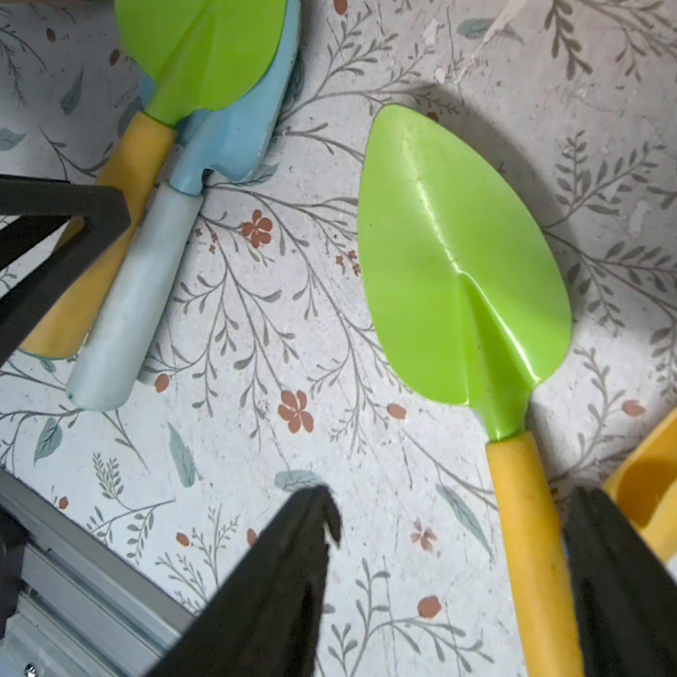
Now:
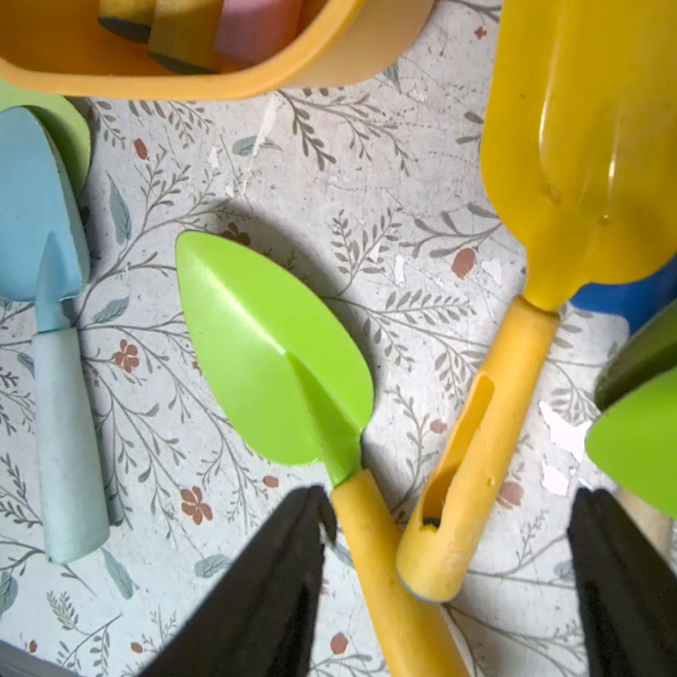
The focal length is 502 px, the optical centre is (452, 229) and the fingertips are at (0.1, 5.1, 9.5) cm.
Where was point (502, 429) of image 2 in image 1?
out of view
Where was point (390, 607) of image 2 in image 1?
[547, 595]
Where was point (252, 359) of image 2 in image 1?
[420, 270]
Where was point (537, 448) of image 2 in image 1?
out of view
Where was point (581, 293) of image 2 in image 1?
out of view
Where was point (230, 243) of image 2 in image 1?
[445, 132]
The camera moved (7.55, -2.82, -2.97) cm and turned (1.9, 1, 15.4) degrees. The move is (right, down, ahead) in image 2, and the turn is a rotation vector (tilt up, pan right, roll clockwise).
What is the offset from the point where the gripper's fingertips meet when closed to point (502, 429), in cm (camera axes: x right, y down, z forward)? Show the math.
Same point in image 1: out of view, so can't triangulate
Depth by eye ≈ 16.6 cm
Right of the camera ≈ 1.7 cm
Down from the camera ≈ 6.2 cm
From the fingertips = (right, down, depth) - fingertips = (1.7, 6.2, 16.6) - (0.1, 5.1, 9.5) = (1.6, 1.1, 7.1) cm
Is that point where the fingertips would close? no
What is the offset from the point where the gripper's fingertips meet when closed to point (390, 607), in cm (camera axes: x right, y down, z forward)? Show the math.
Same point in image 1: (547, 595)
Lens distortion: small
Without the rotation = (547, 595) rotated by (-1.9, -1, -15.4) degrees = (638, 581)
Parallax in x = 638 - 390 = 248 px
Pixels from centre = 638 - 452 = 186 px
Depth = (focal length × move right - pixels from centre × move ahead) / parallax = (502 × 7.55 - 186 × (-2.97)) / 248 = (3790.1 - (-552.42)) / 248 = 4342.52 / 248 = 17.5 cm
Right of the camera ≈ -2.1 cm
Down from the camera ≈ 12.3 cm
From the fingertips = (right, down, depth) - fingertips = (-2.1, 12.3, 17.5) - (0.1, 5.1, 9.5) = (-2.2, 7.2, 8.0) cm
Is that point where the fingertips would close? no
